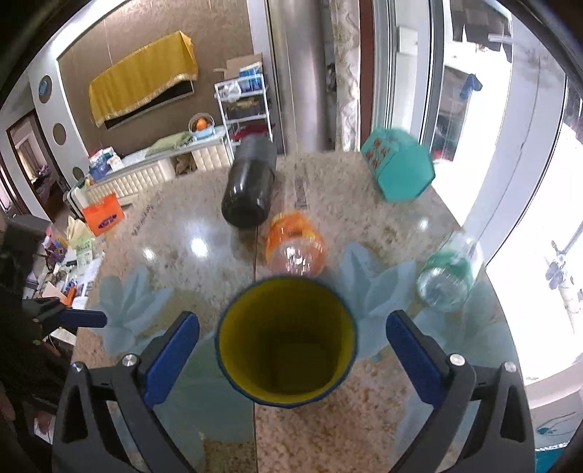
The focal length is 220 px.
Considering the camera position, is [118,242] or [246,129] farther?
[246,129]

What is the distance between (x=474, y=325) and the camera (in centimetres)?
19.3

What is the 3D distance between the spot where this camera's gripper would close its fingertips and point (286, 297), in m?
0.016

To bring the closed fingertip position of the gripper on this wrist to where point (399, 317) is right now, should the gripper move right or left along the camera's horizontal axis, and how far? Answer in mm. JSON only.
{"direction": "right", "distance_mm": 50}

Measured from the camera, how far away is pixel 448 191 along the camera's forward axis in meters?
1.496

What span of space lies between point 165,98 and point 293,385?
2.177m

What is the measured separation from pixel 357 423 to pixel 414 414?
0.193 feet

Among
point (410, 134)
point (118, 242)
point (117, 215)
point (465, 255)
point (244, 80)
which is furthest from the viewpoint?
point (244, 80)

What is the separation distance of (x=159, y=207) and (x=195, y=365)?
331 mm

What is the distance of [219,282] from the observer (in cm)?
26.9

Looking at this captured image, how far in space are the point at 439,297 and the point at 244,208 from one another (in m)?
0.257

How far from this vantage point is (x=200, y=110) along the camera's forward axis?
5.006 ft

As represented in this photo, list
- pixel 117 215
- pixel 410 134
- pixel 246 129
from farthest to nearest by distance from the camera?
pixel 246 129 → pixel 117 215 → pixel 410 134

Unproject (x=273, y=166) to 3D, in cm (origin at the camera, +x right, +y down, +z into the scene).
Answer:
(-3.3, -13.3, 34.6)

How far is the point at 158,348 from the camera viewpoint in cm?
7.4

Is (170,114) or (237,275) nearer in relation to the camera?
(237,275)

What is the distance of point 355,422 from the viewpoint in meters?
0.155

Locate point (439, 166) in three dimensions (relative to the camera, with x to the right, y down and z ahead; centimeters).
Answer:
(125.8, -71.1, 154.1)

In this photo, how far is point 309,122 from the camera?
4.488 feet

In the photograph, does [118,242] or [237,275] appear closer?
[237,275]

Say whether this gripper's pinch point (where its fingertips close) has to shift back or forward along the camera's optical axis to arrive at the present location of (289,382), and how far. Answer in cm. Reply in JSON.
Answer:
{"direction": "forward", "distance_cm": 5.6}

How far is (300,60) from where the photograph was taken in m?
1.029

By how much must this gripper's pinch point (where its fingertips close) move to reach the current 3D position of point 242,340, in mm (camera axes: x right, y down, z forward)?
(-35, 24, 7)

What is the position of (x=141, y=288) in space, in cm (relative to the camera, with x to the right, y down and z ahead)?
(-22.7, 6.0, 27.2)

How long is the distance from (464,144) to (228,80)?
183.9 cm

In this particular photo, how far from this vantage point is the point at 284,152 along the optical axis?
1634 mm

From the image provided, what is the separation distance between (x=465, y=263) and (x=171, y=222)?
1.440ft
